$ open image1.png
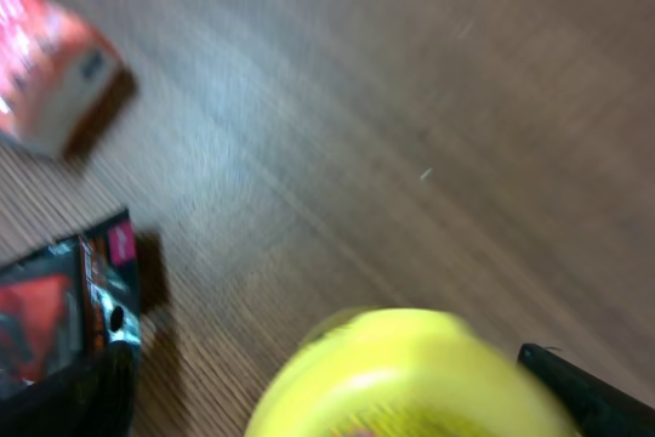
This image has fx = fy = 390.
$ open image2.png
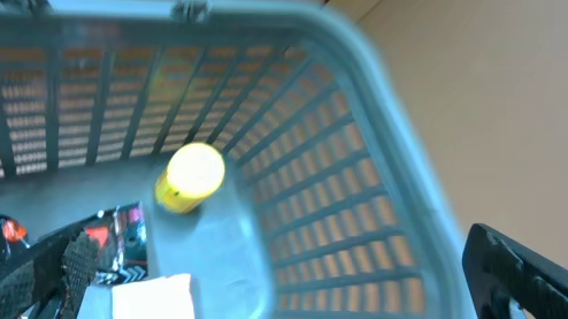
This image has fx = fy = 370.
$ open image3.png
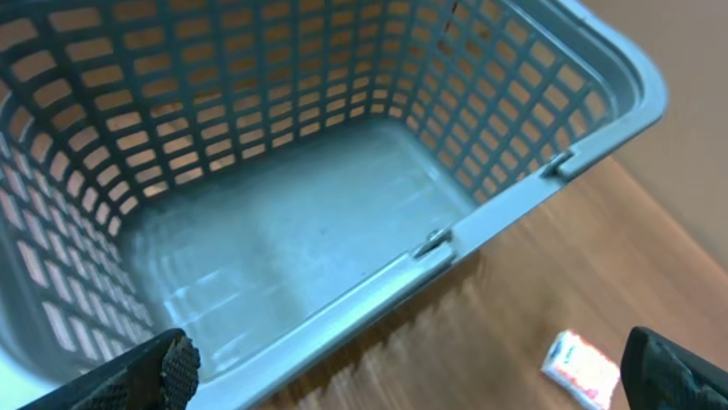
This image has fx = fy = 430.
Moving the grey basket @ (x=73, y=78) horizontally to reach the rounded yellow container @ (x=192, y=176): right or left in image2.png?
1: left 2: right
2
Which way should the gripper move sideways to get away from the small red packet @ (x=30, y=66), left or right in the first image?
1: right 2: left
1
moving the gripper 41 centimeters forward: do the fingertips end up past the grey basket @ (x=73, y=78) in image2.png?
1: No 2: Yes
2
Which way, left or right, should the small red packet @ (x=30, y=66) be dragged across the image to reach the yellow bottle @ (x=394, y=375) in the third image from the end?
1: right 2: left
1
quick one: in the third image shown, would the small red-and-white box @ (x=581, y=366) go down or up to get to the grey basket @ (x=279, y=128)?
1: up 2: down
1
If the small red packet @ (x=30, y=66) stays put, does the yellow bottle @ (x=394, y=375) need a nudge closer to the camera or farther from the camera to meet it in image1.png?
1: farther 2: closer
1
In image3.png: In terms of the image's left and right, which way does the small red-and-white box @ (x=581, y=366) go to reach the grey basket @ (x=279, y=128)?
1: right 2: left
2
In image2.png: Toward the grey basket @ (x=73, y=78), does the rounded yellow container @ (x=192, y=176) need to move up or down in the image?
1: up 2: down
1
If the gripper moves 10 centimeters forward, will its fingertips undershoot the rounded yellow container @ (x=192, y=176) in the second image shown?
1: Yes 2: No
1
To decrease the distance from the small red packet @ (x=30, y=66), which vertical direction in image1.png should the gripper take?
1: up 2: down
1
